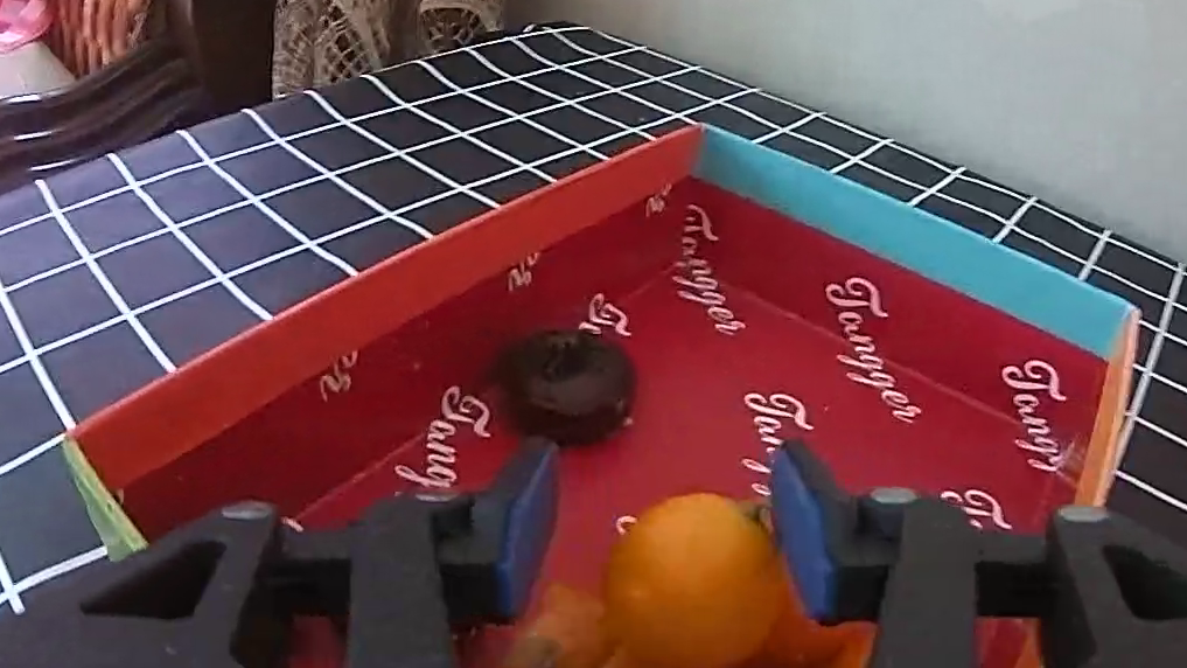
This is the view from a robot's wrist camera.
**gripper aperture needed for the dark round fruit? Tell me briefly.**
Looks like 3.9 cm.

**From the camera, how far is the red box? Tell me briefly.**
About 20.8 cm from the camera.

